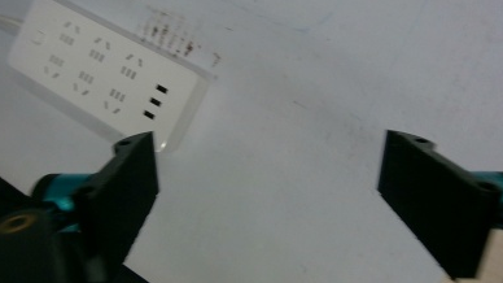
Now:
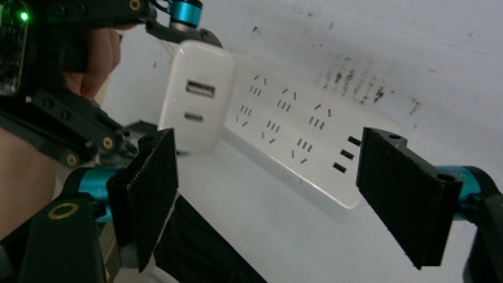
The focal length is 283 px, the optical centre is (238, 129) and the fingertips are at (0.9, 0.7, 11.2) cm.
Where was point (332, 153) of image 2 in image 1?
[143, 102]
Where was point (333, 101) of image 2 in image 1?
[145, 52]
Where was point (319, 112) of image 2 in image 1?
[131, 62]
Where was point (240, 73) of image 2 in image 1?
[49, 19]
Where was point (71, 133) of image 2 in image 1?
out of view
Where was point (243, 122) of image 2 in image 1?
[53, 74]
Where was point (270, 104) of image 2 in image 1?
[83, 54]
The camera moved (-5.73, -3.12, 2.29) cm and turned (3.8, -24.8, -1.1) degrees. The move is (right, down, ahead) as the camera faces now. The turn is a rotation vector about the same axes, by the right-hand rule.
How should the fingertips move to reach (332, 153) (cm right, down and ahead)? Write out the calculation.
Match in image 1: (143, 102)
Lens distortion: small
Without the rotation = (143, 102) rotated by (-3.8, 24.8, 1.1) degrees = (269, 121)
Shift in x = 269 - 332 = -63 px
Pixels from centre = 269 - 238 = 31 px
Depth = (focal length * move right - pixels from centre * move ahead) / shift = (283 * (-5.73) - 31 * 2.29) / (-63) = (-1621.59 - 70.99) / (-63) = -1692.58 / (-63) = 26.9 cm
Right of the camera = (x - centre x) * depth / focal length = (332 - 238) * 26.9 / 283 = 8.9 cm
Down from the camera = (y - centre y) * depth / focal length = (153 - 129) * 26.9 / 283 = 2.3 cm
Offset = (right, down, depth) - fingertips = (8.9, 2.3, 26.9) - (0.9, 0.7, 11.2) = (8.0, 1.6, 15.7) cm
Is that point where the fingertips would close? no
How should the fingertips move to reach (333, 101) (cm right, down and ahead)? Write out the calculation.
Match in image 1: (145, 52)
Lens distortion: small
Without the rotation = (145, 52) rotated by (-3.8, 24.8, 1.1) degrees = (272, 74)
Shift in x = 272 - 333 = -61 px
Pixels from centre = 272 - 238 = 34 px
Depth = (focal length * move right - pixels from centre * move ahead) / shift = (283 * (-5.73) - 34 * 2.29) / (-61) = (-1621.59 - 77.86) / (-61) = -1699.45 / (-61) = 27.9 cm
Right of the camera = (x - centre x) * depth / focal length = (333 - 238) * 27.9 / 283 = 9.4 cm
Down from the camera = (y - centre y) * depth / focal length = (101 - 129) * 27.9 / 283 = -2.8 cm
Offset = (right, down, depth) - fingertips = (9.4, -2.8, 27.9) - (0.9, 0.7, 11.2) = (8.5, -3.5, 16.7) cm
Is that point where the fingertips would close? no
